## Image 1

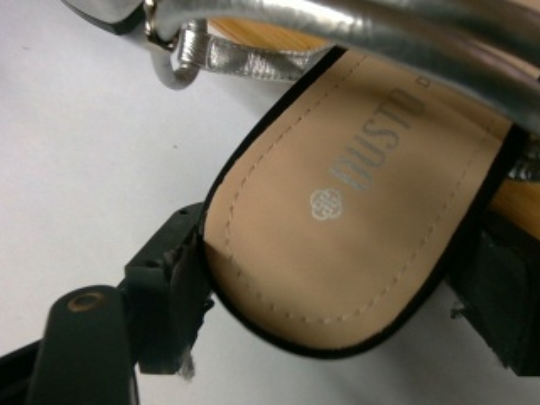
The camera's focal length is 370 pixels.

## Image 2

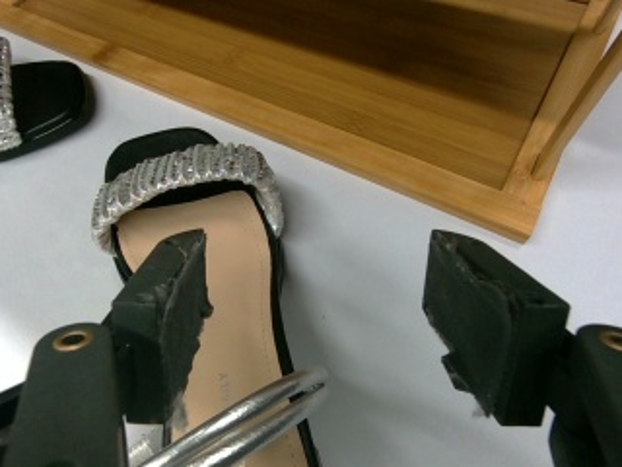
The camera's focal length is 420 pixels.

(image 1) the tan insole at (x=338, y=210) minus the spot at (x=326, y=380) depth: -4.3 centimeters
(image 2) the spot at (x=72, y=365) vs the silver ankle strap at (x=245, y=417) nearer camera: the spot at (x=72, y=365)
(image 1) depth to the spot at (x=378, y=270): 7.1 centimeters
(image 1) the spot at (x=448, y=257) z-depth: 6.9 centimeters
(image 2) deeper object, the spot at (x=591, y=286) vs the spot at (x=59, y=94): the spot at (x=59, y=94)
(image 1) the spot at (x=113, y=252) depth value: 14.1 centimeters
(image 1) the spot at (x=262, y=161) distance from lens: 7.8 centimeters
